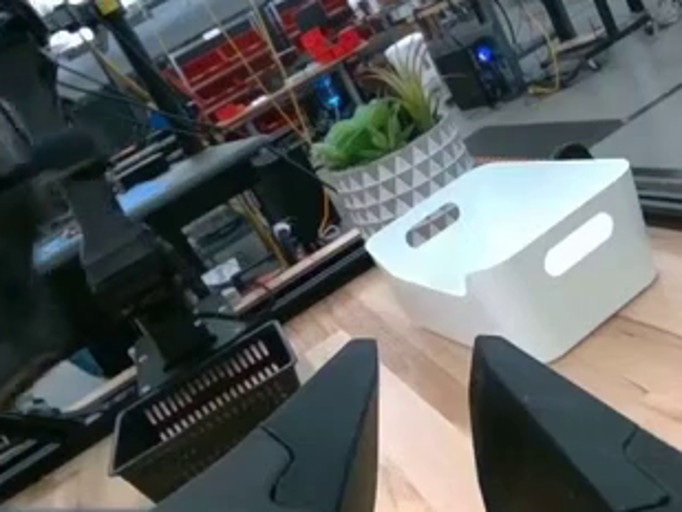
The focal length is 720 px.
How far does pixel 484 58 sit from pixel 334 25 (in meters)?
0.909

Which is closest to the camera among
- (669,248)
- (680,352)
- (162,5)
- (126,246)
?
(680,352)

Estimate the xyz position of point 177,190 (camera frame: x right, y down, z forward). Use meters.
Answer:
(-0.331, -0.133, 1.462)

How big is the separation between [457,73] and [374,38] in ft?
1.797

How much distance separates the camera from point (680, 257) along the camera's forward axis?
49.7 centimetres

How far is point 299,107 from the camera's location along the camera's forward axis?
12.607 ft

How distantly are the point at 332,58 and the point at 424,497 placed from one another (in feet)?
12.174

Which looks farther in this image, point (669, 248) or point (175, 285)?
point (175, 285)

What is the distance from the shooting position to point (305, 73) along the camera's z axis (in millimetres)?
3847

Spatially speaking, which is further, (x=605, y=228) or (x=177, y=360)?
(x=177, y=360)

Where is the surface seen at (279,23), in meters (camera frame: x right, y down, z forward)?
(-0.329, -1.248, 3.822)

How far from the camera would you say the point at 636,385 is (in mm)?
399

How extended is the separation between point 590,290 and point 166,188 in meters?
1.155

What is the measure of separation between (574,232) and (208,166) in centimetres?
119.0

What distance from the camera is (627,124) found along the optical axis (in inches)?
132.26

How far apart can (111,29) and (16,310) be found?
1.356 meters

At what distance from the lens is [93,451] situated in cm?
77.5

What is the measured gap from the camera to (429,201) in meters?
0.664

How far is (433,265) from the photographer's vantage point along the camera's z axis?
62.7 centimetres

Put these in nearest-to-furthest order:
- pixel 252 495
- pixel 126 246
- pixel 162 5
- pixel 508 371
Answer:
1. pixel 252 495
2. pixel 508 371
3. pixel 126 246
4. pixel 162 5

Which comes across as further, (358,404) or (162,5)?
(162,5)

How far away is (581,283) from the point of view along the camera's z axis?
0.458 meters

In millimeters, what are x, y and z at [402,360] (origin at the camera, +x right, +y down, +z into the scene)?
(50, 84, 574)
